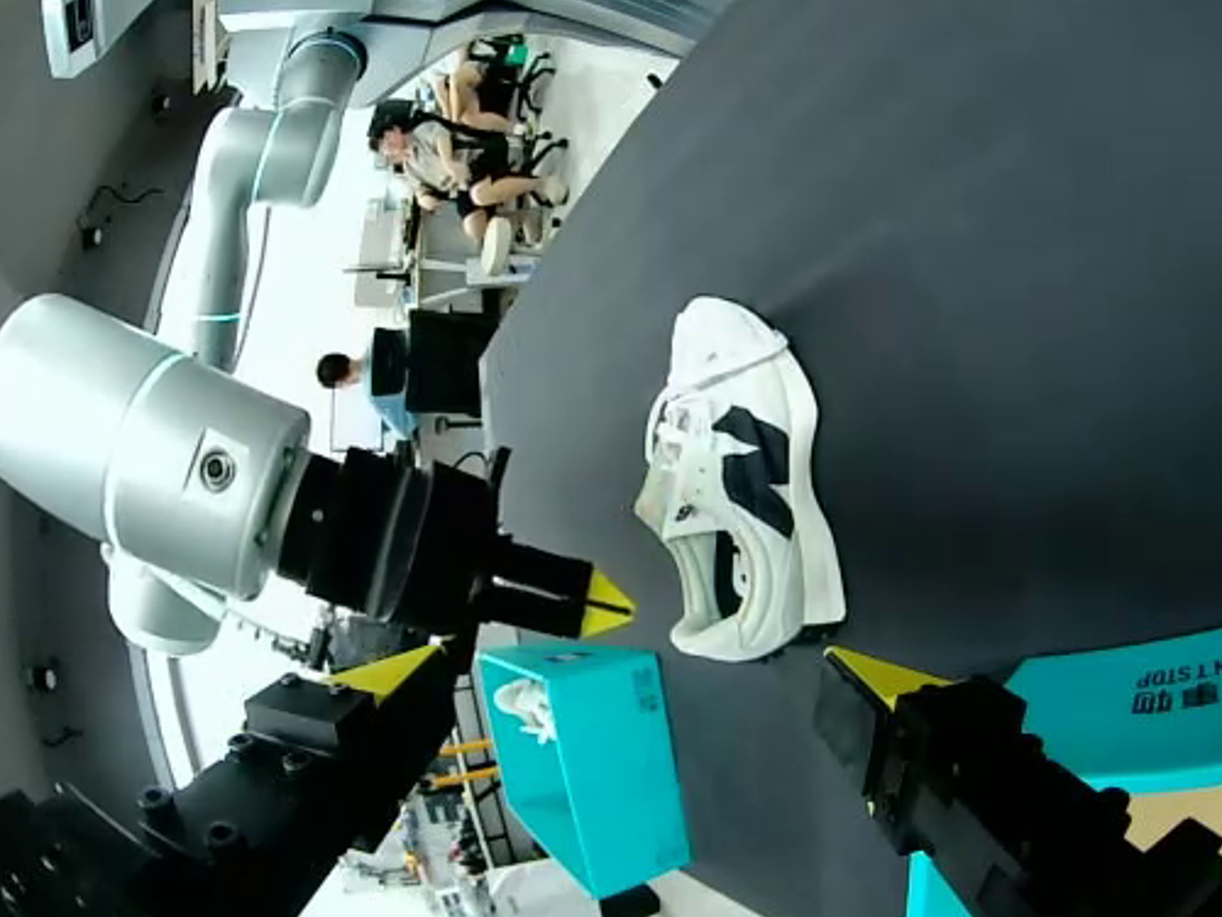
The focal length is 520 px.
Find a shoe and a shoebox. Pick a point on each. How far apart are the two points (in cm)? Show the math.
Shoe: at (729, 504), depth ≈ 33.4 cm
Shoebox: at (595, 791), depth ≈ 48.8 cm
Gap in the image plane ≈ 35.2 cm
Depth gap = 48.8 - 33.4 = 15.4 cm
Distance = sqrt(gap in the image plane^2 + depth gap^2) = sqrt(35.2^2 + 15.4^2) = 38.4 cm
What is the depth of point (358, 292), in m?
3.135
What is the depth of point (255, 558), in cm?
16.6
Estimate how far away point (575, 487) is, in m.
0.755
